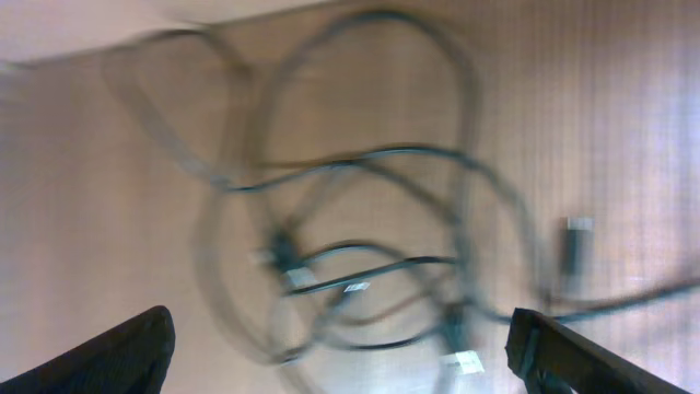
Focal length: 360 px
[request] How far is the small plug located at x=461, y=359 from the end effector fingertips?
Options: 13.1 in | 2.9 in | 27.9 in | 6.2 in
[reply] 6.2 in
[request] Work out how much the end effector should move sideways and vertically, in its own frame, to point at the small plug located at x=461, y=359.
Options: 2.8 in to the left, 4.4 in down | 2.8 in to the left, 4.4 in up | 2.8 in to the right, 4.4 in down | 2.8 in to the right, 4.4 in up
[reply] 2.8 in to the right, 4.4 in down
